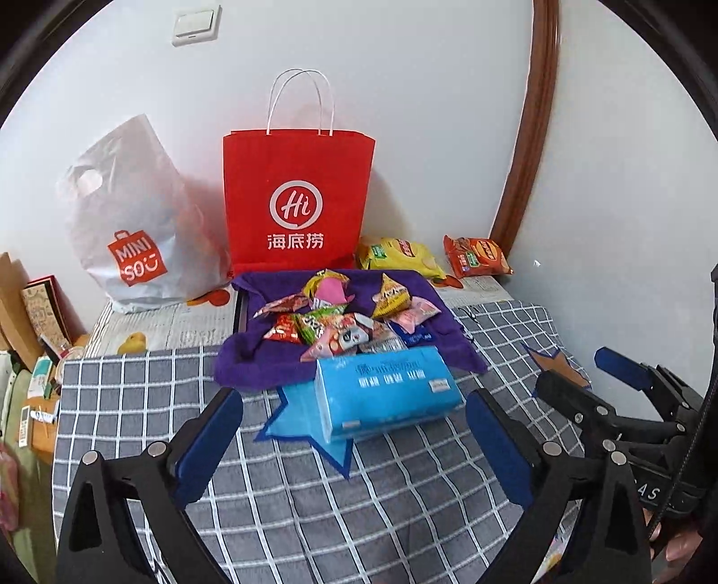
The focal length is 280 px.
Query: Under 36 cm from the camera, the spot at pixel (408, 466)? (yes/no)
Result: Yes
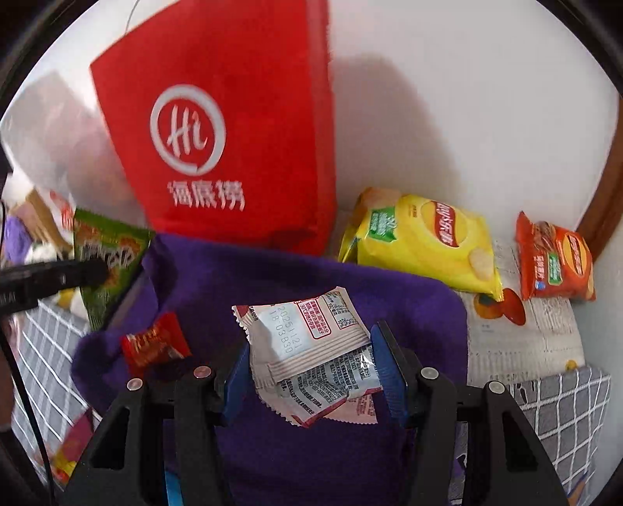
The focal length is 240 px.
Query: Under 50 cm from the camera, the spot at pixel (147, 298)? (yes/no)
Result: Yes
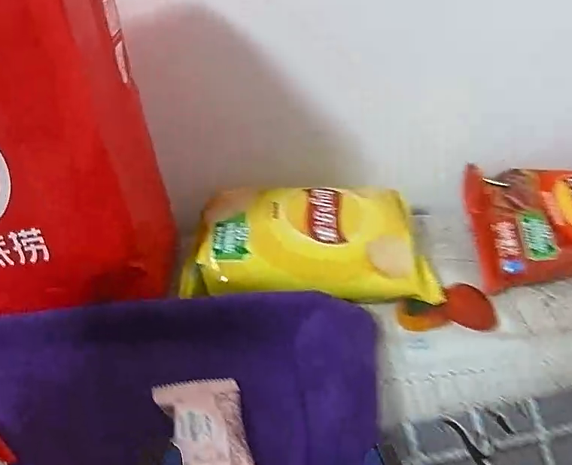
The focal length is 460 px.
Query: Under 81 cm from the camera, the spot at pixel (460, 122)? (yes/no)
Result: Yes
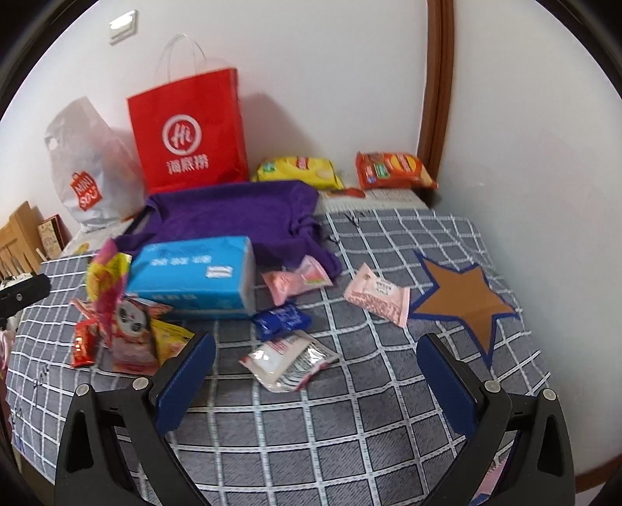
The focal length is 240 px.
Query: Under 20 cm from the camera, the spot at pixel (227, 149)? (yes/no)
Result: No
